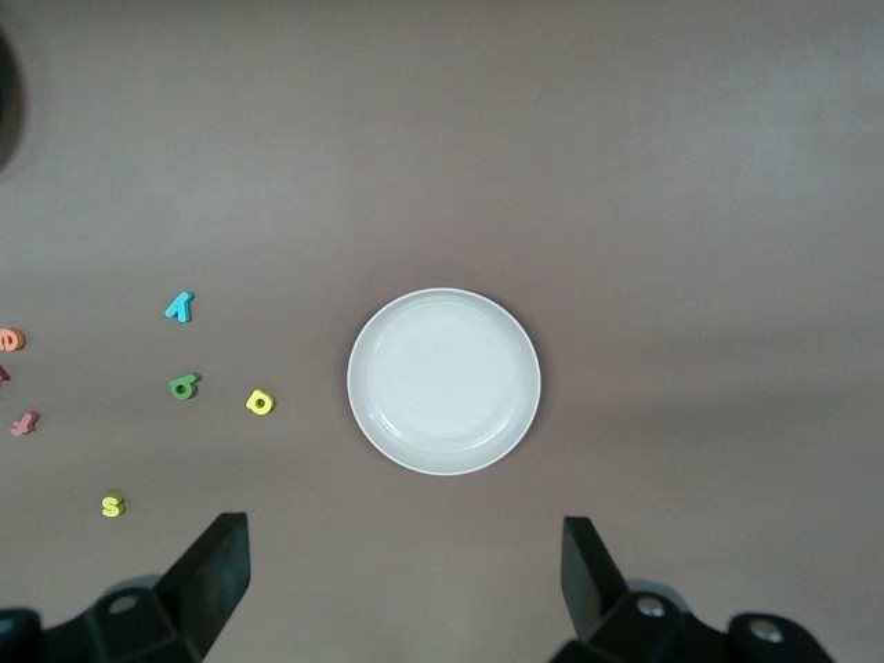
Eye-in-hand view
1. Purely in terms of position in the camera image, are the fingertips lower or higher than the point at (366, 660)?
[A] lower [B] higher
[B]
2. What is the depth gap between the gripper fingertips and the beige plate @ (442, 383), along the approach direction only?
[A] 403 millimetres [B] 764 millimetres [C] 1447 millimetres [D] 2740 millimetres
[A]
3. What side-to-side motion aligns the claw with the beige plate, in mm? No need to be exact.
Right 12 millimetres
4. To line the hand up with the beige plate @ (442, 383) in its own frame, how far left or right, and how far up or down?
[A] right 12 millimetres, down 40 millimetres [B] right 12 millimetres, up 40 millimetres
[A]
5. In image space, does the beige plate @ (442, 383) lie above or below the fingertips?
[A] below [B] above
[B]
